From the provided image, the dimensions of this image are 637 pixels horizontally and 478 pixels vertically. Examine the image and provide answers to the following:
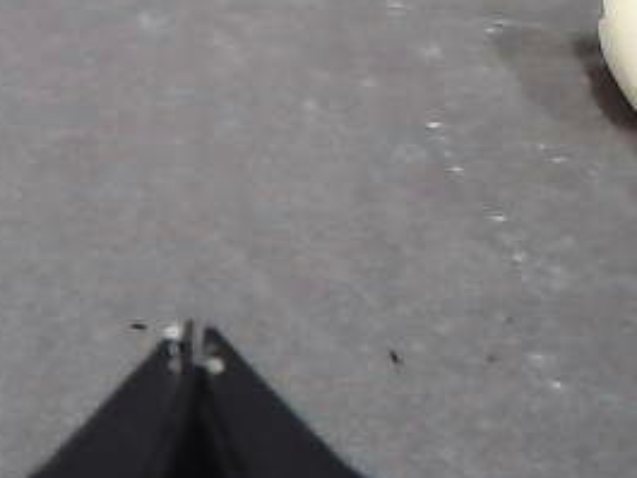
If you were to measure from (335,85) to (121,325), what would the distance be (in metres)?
0.168

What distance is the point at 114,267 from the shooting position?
323 mm

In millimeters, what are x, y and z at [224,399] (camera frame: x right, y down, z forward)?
(-9, 16, 111)

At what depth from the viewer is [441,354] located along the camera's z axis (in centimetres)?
31.5

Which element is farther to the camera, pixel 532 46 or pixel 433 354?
pixel 532 46

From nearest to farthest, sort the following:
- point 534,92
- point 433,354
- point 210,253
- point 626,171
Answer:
point 433,354 < point 210,253 < point 626,171 < point 534,92

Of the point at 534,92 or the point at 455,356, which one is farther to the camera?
the point at 534,92

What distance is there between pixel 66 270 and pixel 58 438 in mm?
65

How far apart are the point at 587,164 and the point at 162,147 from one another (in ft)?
0.513

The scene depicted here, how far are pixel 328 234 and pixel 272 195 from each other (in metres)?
0.026

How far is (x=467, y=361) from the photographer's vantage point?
0.314 meters

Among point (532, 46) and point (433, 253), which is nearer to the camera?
point (433, 253)

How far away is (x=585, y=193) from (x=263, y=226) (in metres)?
0.120

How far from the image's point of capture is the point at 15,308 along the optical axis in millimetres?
301

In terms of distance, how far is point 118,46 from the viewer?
17.01 inches

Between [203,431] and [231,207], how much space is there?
248 millimetres

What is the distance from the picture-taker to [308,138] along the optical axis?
1.309 ft

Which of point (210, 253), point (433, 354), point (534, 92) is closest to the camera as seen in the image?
point (433, 354)

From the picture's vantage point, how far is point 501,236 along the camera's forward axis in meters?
0.366

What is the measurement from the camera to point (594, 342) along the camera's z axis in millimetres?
329

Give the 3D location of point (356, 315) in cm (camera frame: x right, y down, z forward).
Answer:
(1.1, 2.2, 32.3)

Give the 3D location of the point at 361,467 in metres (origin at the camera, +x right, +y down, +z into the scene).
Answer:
(0.010, 0.056, 0.277)

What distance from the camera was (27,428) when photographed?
0.881 ft
